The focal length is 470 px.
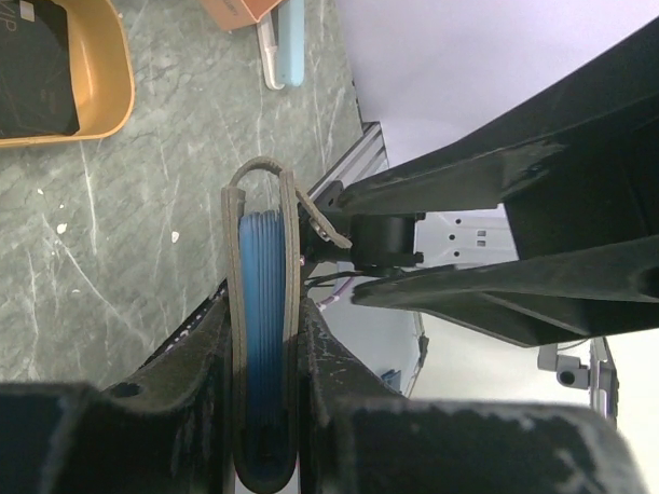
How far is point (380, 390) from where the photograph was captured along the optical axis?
3.11 inches

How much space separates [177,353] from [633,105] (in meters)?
0.133

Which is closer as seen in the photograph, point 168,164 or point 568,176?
point 568,176

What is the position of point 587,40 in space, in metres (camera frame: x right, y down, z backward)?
(0.334, -0.269, -0.627)

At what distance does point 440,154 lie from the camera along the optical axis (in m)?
0.148

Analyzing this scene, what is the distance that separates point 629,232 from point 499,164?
0.155 feet

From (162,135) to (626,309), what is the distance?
354mm

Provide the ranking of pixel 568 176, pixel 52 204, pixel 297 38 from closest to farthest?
pixel 568 176
pixel 52 204
pixel 297 38

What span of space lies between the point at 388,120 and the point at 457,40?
0.165 meters

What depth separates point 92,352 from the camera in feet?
1.104

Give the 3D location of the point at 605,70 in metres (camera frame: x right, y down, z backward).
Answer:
(0.077, -0.050, -0.136)

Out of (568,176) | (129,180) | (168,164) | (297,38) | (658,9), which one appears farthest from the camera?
(658,9)

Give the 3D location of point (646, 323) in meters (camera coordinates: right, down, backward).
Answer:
(0.096, 0.023, -0.148)

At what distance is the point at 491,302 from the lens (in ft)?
0.537

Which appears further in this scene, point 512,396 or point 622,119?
point 512,396

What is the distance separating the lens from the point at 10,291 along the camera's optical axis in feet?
0.927

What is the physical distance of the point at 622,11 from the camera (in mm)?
596

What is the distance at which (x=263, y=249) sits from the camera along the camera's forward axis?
108mm

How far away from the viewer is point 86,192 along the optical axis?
32.8 cm

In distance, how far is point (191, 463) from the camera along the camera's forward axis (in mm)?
57

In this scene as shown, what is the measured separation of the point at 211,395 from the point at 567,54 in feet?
2.364

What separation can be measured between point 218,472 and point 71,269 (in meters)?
0.297
